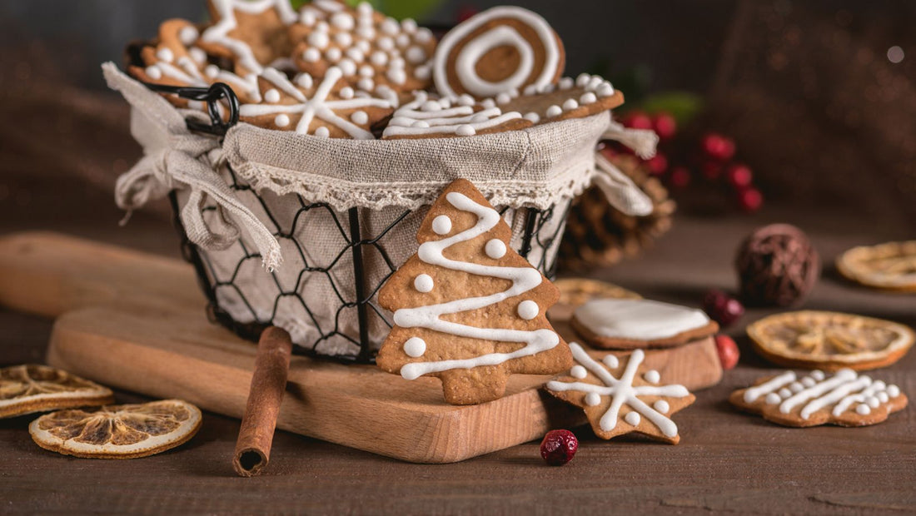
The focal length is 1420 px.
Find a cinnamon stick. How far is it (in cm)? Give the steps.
Pixel: (264, 402)
Edges: (247, 475), (281, 329)
Apparent span = √((281 − 247)² + (475 − 329)²) = 150 px
Real span ≈ 6.2 cm
Depth = focal length × real span ÷ apparent span = 1420 × 6.2 ÷ 150 = 58.7 cm
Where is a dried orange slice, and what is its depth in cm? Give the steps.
Pixel: (118, 429)
Edges: (32, 436), (199, 424)
Apparent span = √((199 − 32)² + (436 − 424)²) = 167 px
Real span ≈ 6.9 cm
Depth = focal length × real span ÷ apparent span = 1420 × 6.9 ÷ 167 = 58.7 cm
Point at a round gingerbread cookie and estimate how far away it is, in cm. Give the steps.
Pixel: (498, 54)
Edges: (433, 66), (561, 42)
Apparent span = √((561 − 433)² + (66 − 42)²) = 130 px
Real span ≈ 6.4 cm
Depth = focal length × real span ÷ apparent span = 1420 × 6.4 ÷ 130 = 69.9 cm
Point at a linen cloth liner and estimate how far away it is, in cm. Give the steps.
Pixel: (345, 186)
Edges: (121, 205), (634, 186)
Apparent span = √((634 − 121)² + (205 − 186)²) = 513 px
Real span ≈ 21.9 cm
Depth = focal length × real span ÷ apparent span = 1420 × 21.9 ÷ 513 = 60.6 cm
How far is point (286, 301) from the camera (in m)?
0.645
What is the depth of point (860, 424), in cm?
61.9
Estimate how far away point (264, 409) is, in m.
0.580
